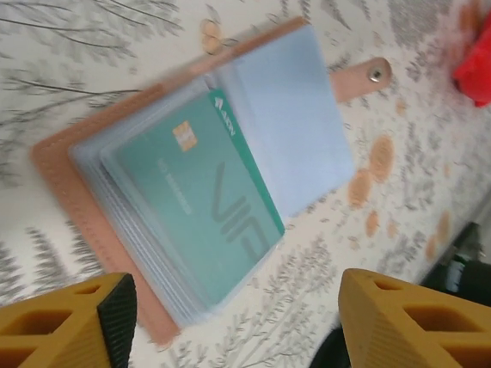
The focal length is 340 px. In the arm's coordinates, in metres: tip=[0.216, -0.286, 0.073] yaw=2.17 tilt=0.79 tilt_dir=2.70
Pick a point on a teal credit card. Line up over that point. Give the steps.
Teal credit card: at (187, 174)
Spot straight below the gripper: (141, 240)
Gap right in the picture ~ 0.019 m
Gap up in the picture ~ 0.027 m
Picture right, in the arm's axes = (cos(yaw), sin(yaw)) = (cos(2.17), sin(2.17)) = (-0.564, 0.826)
Picture up, in the arm's axes = (-sin(yaw), cos(yaw)) = (-0.826, -0.564)
Move = gap right * picture right + gap up * picture up = 0.019 * (-0.564, 0.826) + 0.027 * (-0.826, -0.564) = (-0.033, 0.000) m
Goal = tip + move = (0.216, -0.286) + (-0.033, 0.000) = (0.183, -0.286) m
Distance to move = sqrt((-0.033)**2 + 0.000**2) = 0.033 m
Lined up before moving (within 0.02 m)? 0.033 >= 0.02, so no
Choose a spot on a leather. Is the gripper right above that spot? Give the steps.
Leather: at (350, 82)
Spot straight below the gripper: (141, 240)
Gap right in the picture ~ 0.161 m
Gap up in the picture ~ 0.078 m
Picture right, in the arm's axes = (cos(yaw), sin(yaw)) = (cos(2.17), sin(2.17)) = (-0.564, 0.826)
Picture up, in the arm's axes = (-sin(yaw), cos(yaw)) = (-0.826, -0.564)
Move = gap right * picture right + gap up * picture up = 0.161 * (-0.564, 0.826) + 0.078 * (-0.826, -0.564) = (-0.155, 0.089) m
Goal = tip + move = (0.216, -0.286) + (-0.155, 0.089) = (0.061, -0.197) m
Distance to move = sqrt((-0.155)**2 + 0.089**2) = 0.179 m
Lined up (within 0.02 m)? 0.179 >= 0.02, so no
